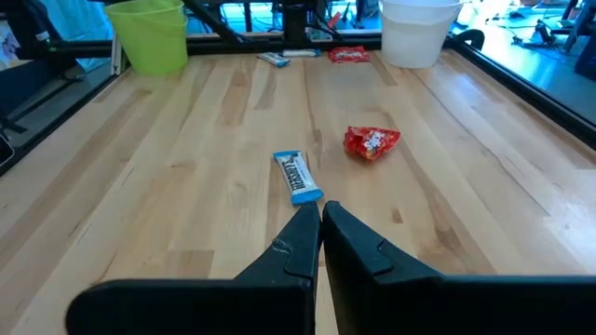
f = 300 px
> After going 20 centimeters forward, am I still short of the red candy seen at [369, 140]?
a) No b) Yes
b) Yes
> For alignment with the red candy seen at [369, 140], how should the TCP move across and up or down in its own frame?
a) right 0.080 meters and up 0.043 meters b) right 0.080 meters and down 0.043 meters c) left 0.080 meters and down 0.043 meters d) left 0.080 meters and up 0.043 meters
b) right 0.080 meters and down 0.043 meters
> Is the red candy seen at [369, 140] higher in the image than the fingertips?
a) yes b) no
a) yes
